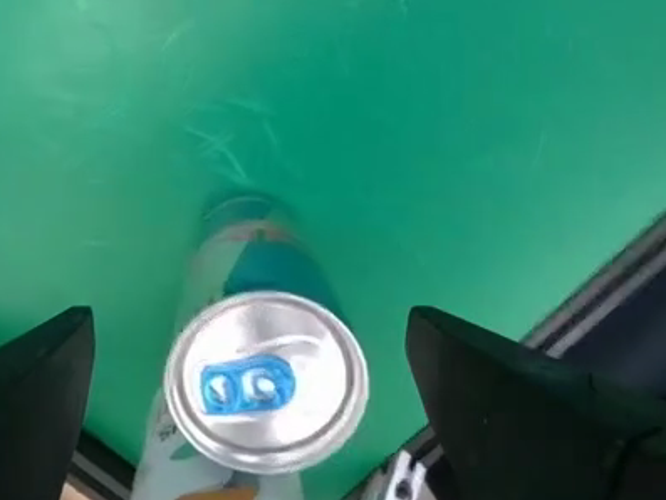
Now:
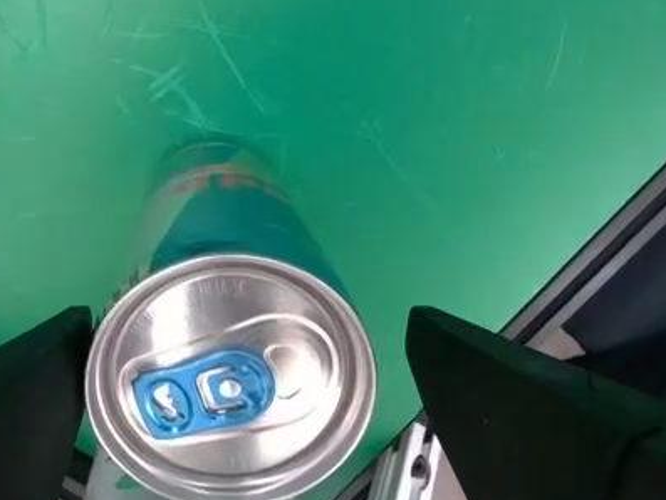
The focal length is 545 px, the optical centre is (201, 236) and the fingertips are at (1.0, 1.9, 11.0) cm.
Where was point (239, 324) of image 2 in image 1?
[275, 340]
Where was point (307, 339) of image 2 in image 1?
[320, 356]
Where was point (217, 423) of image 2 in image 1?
[253, 408]
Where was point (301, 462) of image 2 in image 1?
[311, 442]
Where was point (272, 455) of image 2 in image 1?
[290, 437]
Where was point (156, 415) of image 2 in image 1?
[211, 398]
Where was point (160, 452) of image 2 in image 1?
[209, 426]
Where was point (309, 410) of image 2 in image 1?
[318, 406]
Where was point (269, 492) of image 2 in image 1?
[287, 462]
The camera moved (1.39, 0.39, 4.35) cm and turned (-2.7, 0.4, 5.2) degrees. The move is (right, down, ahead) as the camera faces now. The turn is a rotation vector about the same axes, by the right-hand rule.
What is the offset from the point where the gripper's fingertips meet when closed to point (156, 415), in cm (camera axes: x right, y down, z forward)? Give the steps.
Same point in image 1: (211, 398)
Lens distortion: small
With the camera's turn undone = (211, 398) rotated by (2.7, -0.4, -5.2) degrees = (220, 369)
Disparity in x = 220 − 156 = 64 px
Pixels from centre = 220 − 201 = 19 px
Depth = (focal length × move right − pixels from centre × move ahead) ÷ disparity = (545 × 1.39 − 19 × 4.35) ÷ 64 = (757.55 − 82.65) ÷ 64 = 674.9 ÷ 64 = 10.5 cm
Right of the camera = (x − centre x) × depth ÷ focal length = (156 − 201) × 10.5 ÷ 545 = -0.9 cm
Down from the camera = (y − centre y) × depth ÷ focal length = (415 − 236) × 10.5 ÷ 545 = 3.4 cm
From the fingertips = (right, down, depth) − fingertips = (-0.9, 3.4, 10.5) − (1.0, 1.9, 11.0) = (-1.9, 1.5, -0.5) cm
If I closed now, would that point be between the fingertips? maybe
